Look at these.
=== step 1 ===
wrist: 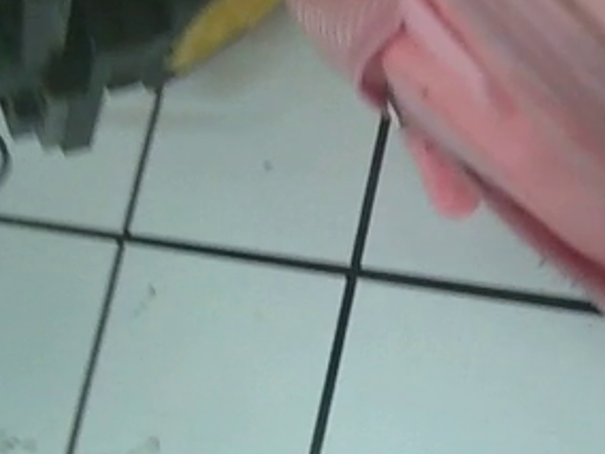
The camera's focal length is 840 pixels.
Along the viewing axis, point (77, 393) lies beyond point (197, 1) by 10.3cm.
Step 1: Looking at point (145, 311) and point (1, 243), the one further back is point (1, 243).
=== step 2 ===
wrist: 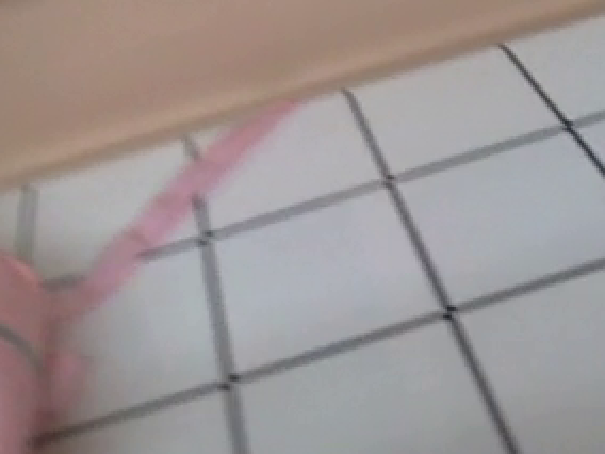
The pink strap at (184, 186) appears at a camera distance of 47.3cm.
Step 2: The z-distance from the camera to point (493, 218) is 40.1cm.
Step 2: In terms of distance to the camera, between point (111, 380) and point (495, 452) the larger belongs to point (111, 380).
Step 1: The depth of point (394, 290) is 24.8cm.
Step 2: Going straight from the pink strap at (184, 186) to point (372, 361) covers 17.2cm.
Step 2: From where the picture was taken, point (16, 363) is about 31.9cm away.
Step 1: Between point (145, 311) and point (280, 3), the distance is 11.9cm.
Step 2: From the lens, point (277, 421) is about 34.1cm away.
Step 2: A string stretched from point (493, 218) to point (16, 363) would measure 22.1cm.
